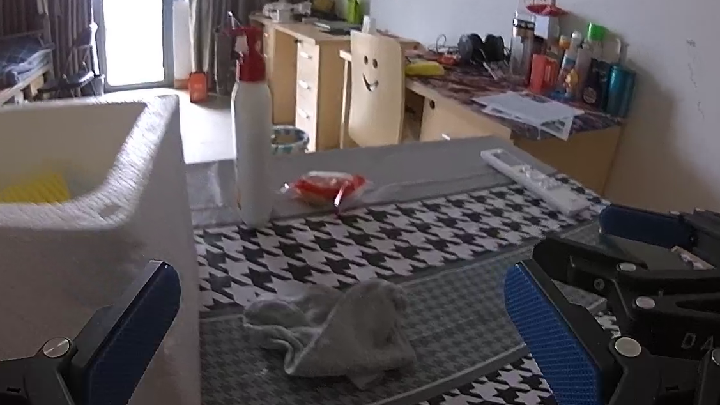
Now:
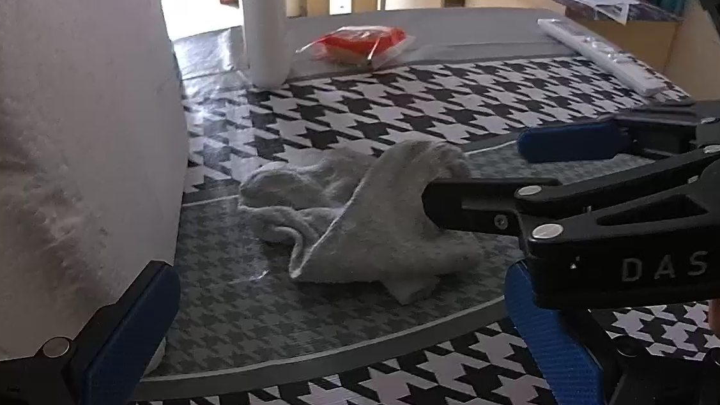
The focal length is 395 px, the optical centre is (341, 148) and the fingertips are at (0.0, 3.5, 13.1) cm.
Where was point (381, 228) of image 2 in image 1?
[345, 341]
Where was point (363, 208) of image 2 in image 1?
[334, 328]
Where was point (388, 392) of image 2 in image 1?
out of view
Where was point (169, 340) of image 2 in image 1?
out of view
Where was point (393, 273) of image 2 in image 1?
[354, 370]
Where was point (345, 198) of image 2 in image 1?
[321, 321]
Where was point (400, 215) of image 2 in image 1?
[358, 332]
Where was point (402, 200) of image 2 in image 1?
[360, 322]
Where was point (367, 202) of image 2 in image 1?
[336, 324]
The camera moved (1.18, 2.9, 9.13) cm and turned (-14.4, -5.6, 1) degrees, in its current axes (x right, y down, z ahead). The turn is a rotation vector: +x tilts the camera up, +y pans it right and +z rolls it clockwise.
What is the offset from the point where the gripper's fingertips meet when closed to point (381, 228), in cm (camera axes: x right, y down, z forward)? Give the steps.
In image 1: (345, 341)
Lens distortion: too large to triangulate
Depth ≈ 17.0 cm
Right of the camera = (x − centre x) × depth ÷ focal length = (381 − 341) × 17.0 ÷ 395 = 1.7 cm
Down from the camera = (y − centre y) × depth ÷ focal length = (228 − 148) × 17.0 ÷ 395 = 3.4 cm
Offset = (right, down, depth) − fingertips = (1.7, 3.4, 17.0) − (0.0, 3.5, 13.1) = (1.7, -0.1, 3.9) cm
Would the fingertips close on that exact spot? no
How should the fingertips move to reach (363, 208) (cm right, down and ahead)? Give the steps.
In image 1: (334, 328)
Lens distortion: too large to triangulate
Depth ≈ 17.5 cm
Right of the camera = (x − centre x) × depth ÷ focal length = (363 − 341) × 17.5 ÷ 395 = 1.0 cm
Down from the camera = (y − centre y) × depth ÷ focal length = (208 − 148) × 17.5 ÷ 395 = 2.7 cm
Offset = (right, down, depth) − fingertips = (1.0, 2.7, 17.5) − (0.0, 3.5, 13.1) = (1.0, -0.8, 4.4) cm
Would the fingertips close on that exact spot? no
